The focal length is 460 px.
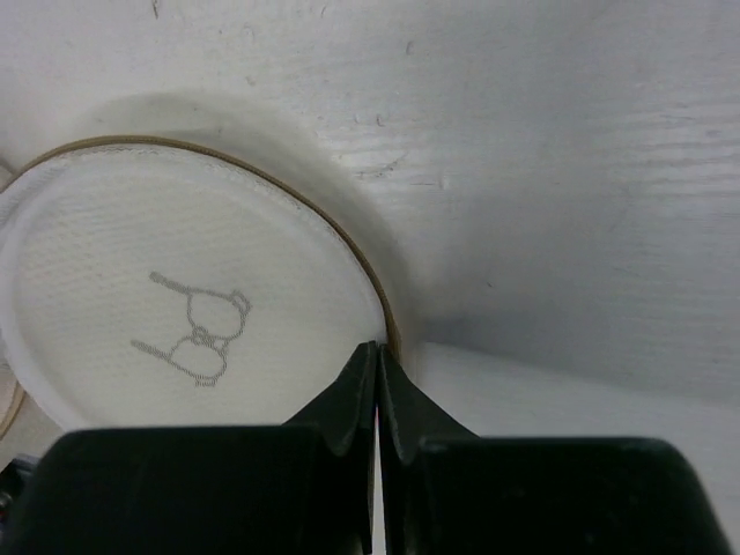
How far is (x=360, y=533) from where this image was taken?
0.209 feet

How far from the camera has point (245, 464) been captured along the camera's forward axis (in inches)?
1.26

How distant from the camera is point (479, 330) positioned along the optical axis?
0.146m

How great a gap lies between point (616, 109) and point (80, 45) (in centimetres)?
16.1

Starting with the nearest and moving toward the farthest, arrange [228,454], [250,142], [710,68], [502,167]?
[228,454] < [710,68] < [502,167] < [250,142]

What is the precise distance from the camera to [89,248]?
0.164m

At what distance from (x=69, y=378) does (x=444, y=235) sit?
0.174 m

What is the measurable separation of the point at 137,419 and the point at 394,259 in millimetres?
142

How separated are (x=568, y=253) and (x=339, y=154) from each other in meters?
0.070

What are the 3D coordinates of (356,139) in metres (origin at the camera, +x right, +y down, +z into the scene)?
(-0.006, -0.041, 0.128)

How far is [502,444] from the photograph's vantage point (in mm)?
33

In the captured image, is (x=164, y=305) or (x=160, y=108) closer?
(x=160, y=108)

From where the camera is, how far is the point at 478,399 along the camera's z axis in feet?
0.526

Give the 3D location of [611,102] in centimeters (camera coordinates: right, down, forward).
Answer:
(5.3, -4.1, 10.2)

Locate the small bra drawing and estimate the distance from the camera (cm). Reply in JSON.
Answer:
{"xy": [194, 333], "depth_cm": 17.2}

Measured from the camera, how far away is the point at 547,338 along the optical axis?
0.454 ft

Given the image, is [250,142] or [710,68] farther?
[250,142]

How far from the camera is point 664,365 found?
129 mm
